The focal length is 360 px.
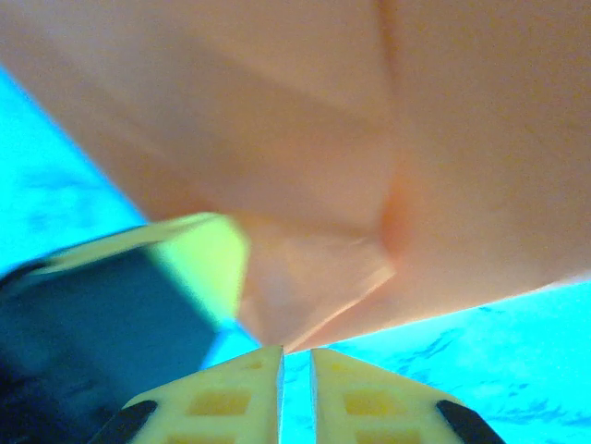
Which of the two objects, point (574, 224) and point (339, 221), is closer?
point (574, 224)

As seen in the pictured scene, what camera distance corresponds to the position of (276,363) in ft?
0.26

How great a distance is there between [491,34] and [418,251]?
0.07 meters

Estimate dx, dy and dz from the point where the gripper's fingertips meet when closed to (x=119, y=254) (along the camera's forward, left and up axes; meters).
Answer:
(0.006, 0.049, 0.028)

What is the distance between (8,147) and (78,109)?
3.62 inches

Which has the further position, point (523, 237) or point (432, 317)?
point (432, 317)

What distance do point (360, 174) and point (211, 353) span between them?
0.08 m

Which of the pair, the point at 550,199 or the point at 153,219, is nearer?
the point at 550,199

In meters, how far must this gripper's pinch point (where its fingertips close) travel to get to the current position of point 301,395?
0.12

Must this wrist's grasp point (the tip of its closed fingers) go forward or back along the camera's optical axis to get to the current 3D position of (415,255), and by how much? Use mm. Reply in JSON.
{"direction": "forward", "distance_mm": 36}

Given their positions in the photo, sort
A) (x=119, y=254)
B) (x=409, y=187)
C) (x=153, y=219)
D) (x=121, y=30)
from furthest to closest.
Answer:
(x=153, y=219)
(x=121, y=30)
(x=409, y=187)
(x=119, y=254)

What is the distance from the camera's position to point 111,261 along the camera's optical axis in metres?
0.10

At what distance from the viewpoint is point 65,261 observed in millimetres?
104

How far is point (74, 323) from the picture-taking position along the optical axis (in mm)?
93

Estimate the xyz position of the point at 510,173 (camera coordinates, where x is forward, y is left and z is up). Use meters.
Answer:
(0.104, -0.062, 0.015)

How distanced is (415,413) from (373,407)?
0.042 feet

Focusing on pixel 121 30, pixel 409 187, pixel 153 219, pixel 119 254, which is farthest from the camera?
pixel 153 219

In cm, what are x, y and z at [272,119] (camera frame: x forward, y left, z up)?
(13.2, 0.8, 3.8)

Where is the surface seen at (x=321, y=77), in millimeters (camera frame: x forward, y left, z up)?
(117, -9, 48)

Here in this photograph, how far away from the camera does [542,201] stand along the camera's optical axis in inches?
4.06

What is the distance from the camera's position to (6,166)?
24.3cm

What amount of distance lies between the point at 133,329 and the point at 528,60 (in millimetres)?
126

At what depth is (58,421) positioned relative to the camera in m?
0.09

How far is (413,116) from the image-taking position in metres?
0.11

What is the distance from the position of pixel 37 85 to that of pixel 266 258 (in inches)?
5.94

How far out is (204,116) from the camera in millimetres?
145

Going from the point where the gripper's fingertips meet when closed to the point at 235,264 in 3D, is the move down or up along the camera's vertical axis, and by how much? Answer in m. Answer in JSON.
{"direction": "up", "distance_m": 0.022}
